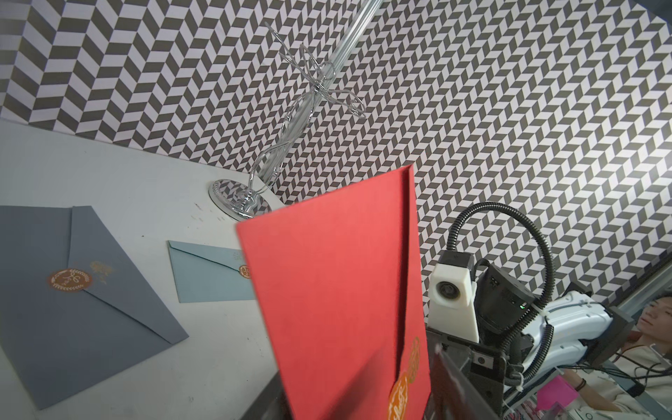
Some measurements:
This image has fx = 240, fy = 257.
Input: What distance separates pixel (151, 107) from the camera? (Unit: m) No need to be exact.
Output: About 0.46m.
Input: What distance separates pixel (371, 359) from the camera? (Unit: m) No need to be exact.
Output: About 0.10m.
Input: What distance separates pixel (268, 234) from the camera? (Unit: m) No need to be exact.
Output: About 0.06m.
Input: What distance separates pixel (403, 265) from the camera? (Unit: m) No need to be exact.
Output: About 0.12m.
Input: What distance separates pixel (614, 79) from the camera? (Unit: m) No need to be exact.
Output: About 0.56m.
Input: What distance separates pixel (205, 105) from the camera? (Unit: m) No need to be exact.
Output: About 0.54m.
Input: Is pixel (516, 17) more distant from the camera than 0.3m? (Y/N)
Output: Y
